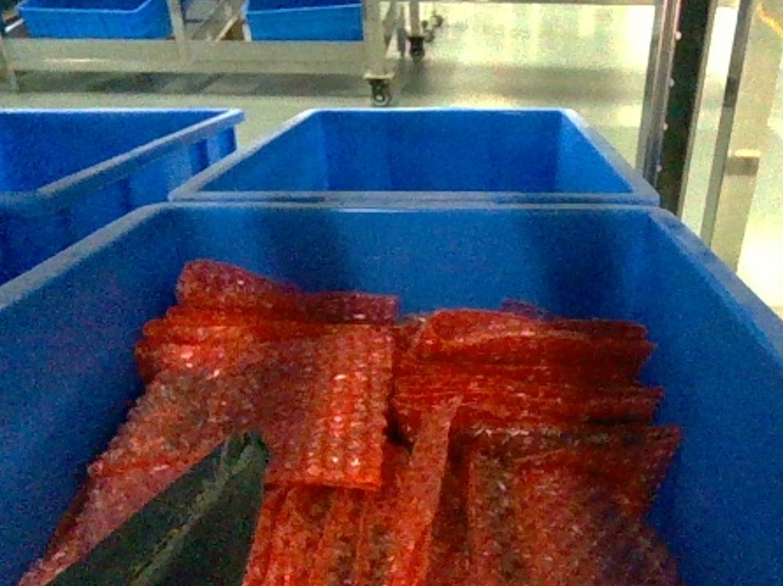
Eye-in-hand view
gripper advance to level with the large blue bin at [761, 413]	0.142 meters.
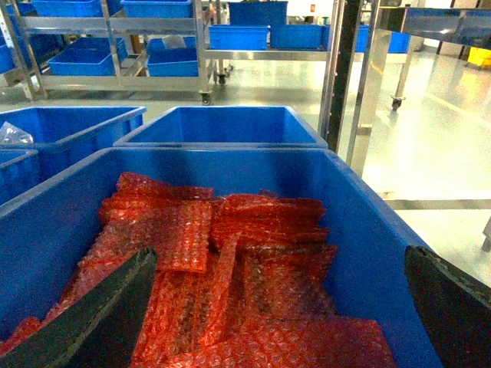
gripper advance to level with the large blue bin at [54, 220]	0.182 meters.
